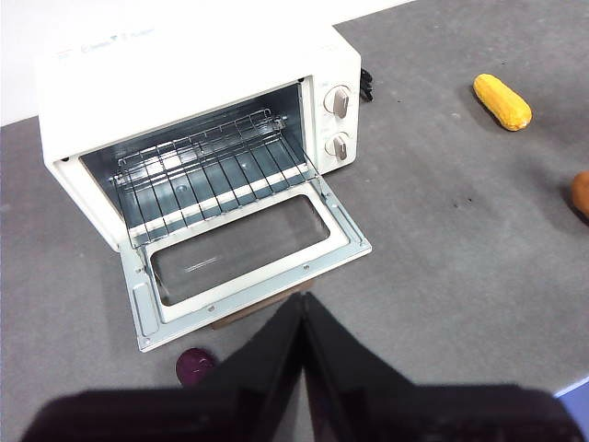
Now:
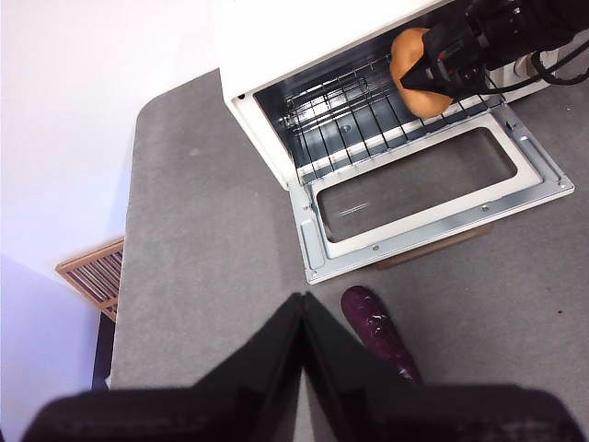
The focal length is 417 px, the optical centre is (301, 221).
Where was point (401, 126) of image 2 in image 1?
[233, 191]
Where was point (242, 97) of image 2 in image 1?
[66, 159]
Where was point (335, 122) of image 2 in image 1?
[169, 182]
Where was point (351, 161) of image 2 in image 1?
[186, 223]
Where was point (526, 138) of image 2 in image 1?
[336, 206]
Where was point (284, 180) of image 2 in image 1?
[114, 242]
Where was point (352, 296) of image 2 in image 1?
[188, 359]
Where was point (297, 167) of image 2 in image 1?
[129, 227]
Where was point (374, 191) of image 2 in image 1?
[210, 251]
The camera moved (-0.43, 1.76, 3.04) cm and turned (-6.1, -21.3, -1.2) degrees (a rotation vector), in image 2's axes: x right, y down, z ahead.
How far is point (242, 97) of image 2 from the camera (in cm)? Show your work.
Match in image 1: (66, 159)
Lens distortion: small
Corrected for the turn = (66, 159) rotated by (6.1, 21.3, 1.2) degrees = (241, 120)
Parallax in y = 120 - 97 = 23 px
Pixels from centre = 120 - 221 = -101 px
Depth = (focal length × move down - pixels from centre × move ahead) / parallax = (417 × 1.76 - (-101) × 3.04) / 23 = (733.92 - (-307.04)) / 23 = 1040.96 / 23 = 45.3 cm
